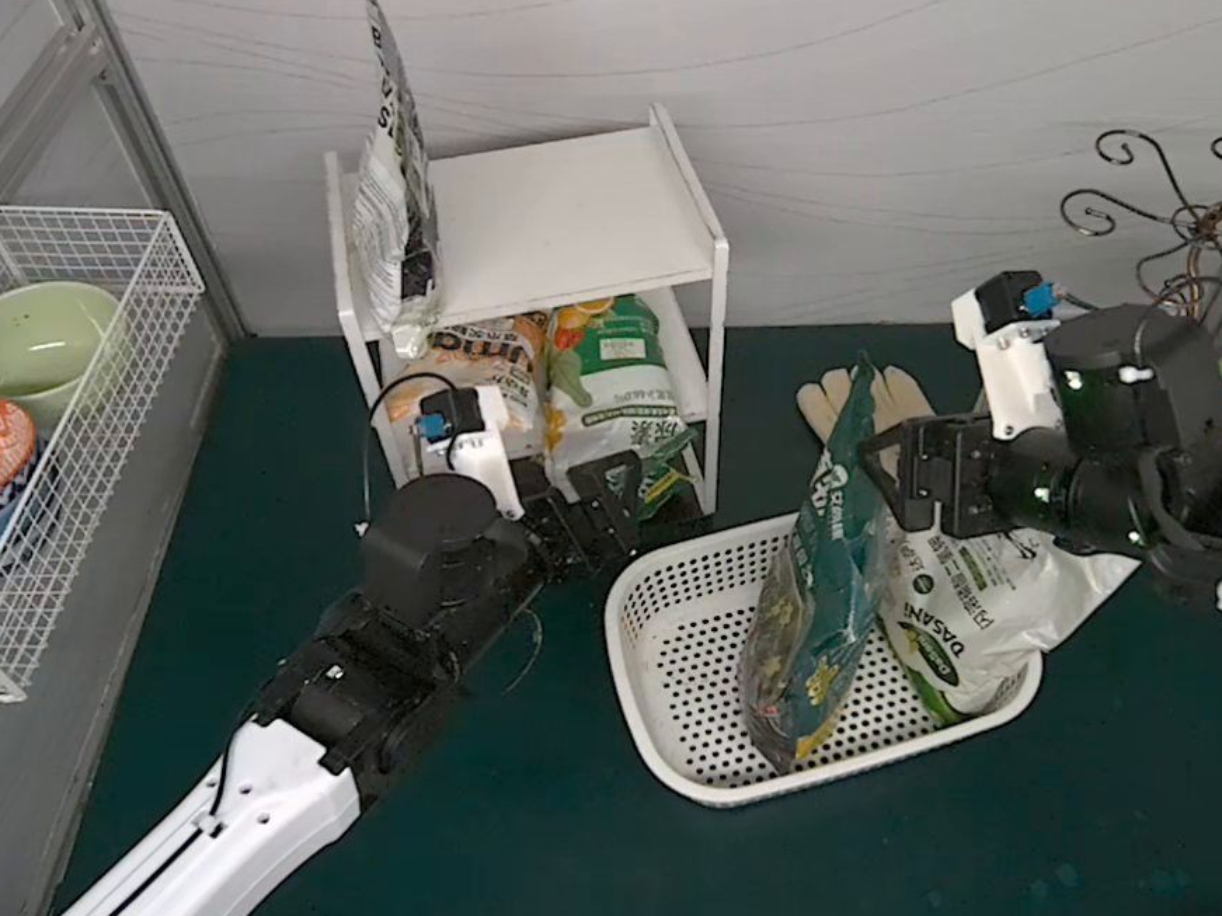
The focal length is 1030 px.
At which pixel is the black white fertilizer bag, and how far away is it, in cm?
(397, 260), 69.0 cm
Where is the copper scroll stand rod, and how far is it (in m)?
(1141, 192), 0.905 m
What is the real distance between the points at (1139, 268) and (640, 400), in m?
0.42
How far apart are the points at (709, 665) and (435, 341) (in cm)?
38.5
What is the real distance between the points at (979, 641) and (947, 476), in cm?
34.3
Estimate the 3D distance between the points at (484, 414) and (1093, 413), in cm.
37.1
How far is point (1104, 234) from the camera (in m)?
0.85
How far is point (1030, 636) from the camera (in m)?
0.83
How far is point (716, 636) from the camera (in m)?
0.97
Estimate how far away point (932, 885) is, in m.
0.84
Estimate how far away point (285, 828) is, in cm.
48.6
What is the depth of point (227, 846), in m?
0.47
